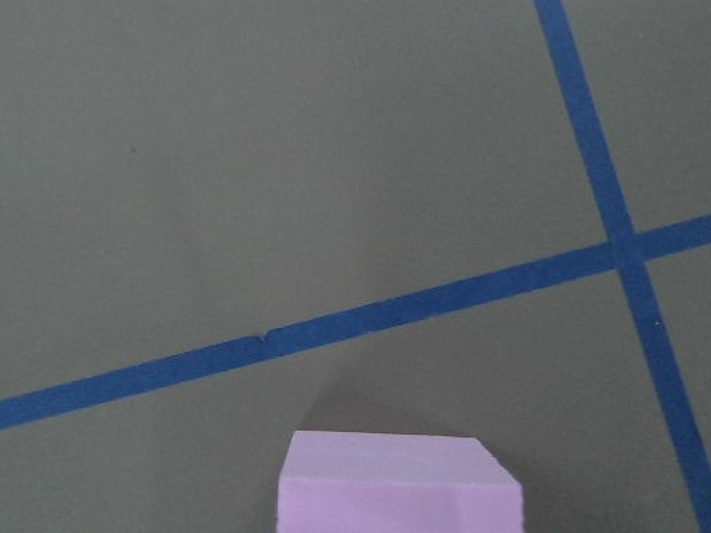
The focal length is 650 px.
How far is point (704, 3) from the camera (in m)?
0.24
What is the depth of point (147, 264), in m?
0.24
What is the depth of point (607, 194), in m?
0.24
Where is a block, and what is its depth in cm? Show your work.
Pixel: (347, 483)
Opposite edges: (279, 481), (516, 481)
Size in pixels = 516 - 279 = 237 px
Real size ~ 6.0 cm
Distance from the camera = focal length * real size / size in pixels = 650 * 6.0 / 237 = 16.5 cm
